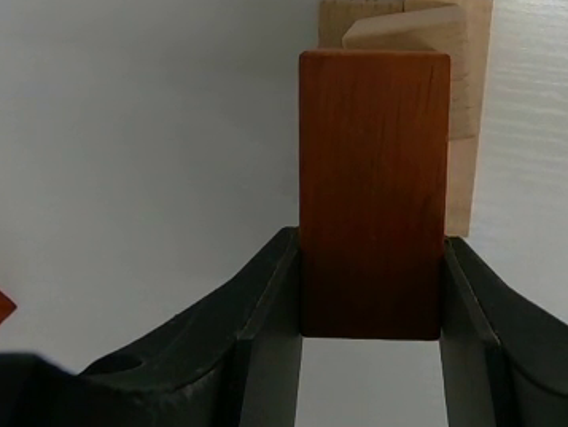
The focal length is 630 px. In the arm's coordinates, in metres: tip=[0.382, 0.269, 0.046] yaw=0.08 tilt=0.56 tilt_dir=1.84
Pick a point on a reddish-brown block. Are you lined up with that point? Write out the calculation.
Reddish-brown block: pixel (373, 190)
Where the gripper would land: (367, 246)
Error right in the picture: about 0.004 m
Error up in the picture: about 0.022 m
Picture right, in the arm's axes = (cos(yaw), sin(yaw)) = (cos(0.08), sin(0.08)) = (0.997, 0.080)
Picture up, in the arm's axes = (-sin(yaw), cos(yaw)) = (-0.080, 0.997)
Move = error right * picture right + error up * picture up = 0.004 * (0.997, 0.080) + 0.022 * (-0.080, 0.997) = (0.002, 0.022) m
New position = tip + move = (0.382, 0.269) + (0.002, 0.022) = (0.384, 0.291) m
Length of the move = sqrt(0.002^2 + 0.022^2) = 0.022 m
Lined up (within 0.02 m)? 0.022 >= 0.02, so no
